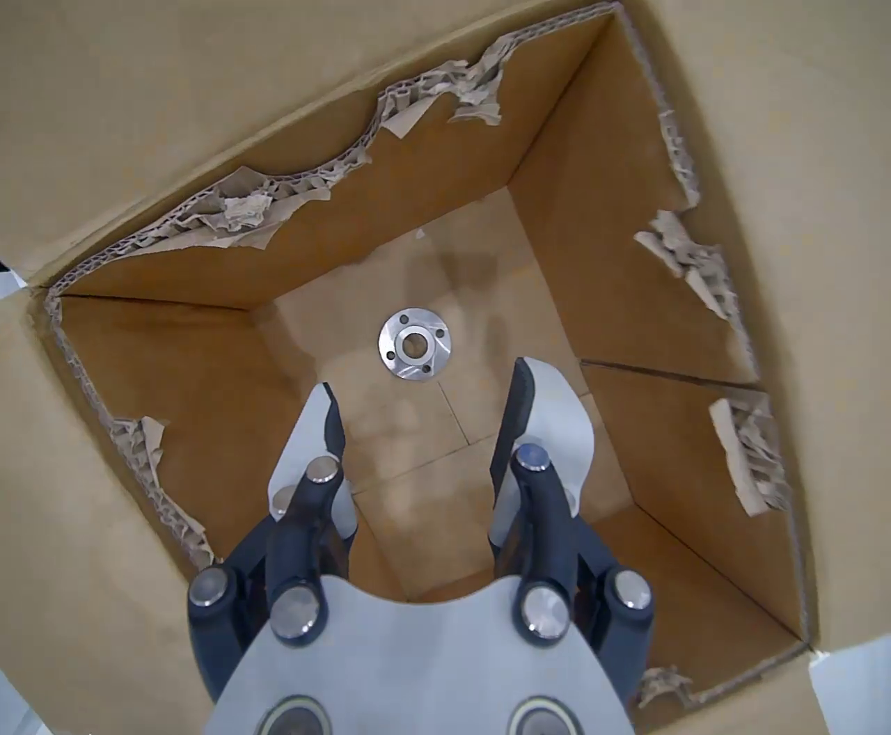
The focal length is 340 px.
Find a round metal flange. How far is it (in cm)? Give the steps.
Pixel: (415, 340)
Endpoints: (414, 307), (414, 379)
Apparent size = 379 - 307 = 72 px
Physical size ~ 5.8 cm
Distance = focal length * physical size / apparent size = 340 * 5.8 / 72 = 27.4 cm
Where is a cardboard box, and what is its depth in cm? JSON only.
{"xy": [728, 575], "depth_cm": 18.8}
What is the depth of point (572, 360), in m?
0.279
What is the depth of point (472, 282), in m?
0.267
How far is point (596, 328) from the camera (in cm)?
22.7
